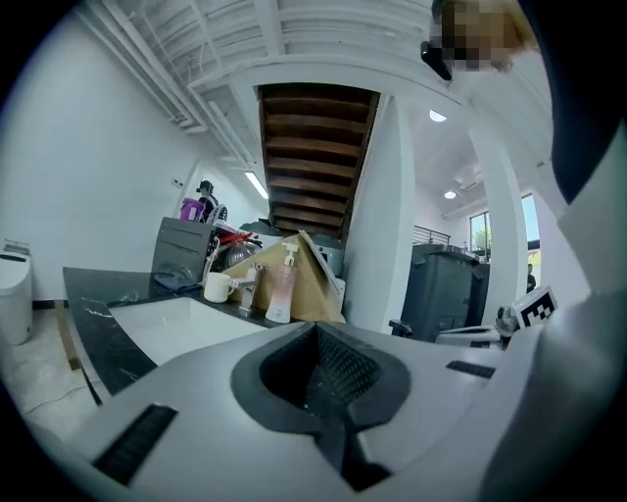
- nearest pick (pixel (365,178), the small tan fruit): small tan fruit not found
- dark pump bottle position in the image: can't see any dark pump bottle
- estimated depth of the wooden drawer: wooden drawer not found
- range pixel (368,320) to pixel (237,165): 324 centimeters
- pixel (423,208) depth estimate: 481 centimeters
